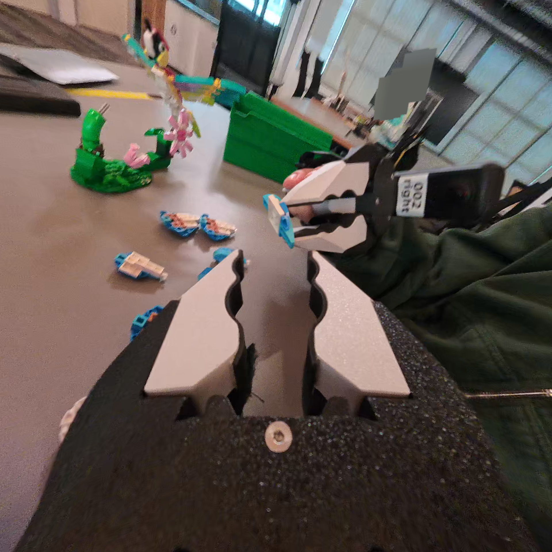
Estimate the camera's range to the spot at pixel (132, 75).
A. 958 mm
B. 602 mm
B
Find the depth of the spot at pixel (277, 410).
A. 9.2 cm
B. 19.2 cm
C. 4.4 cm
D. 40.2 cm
B
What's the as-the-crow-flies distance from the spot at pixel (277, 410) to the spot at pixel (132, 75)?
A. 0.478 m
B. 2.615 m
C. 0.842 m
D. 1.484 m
C
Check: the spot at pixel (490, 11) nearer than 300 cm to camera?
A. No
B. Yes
A
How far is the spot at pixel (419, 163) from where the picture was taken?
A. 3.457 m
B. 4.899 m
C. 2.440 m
B
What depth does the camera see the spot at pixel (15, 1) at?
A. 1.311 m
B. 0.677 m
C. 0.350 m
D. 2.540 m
D
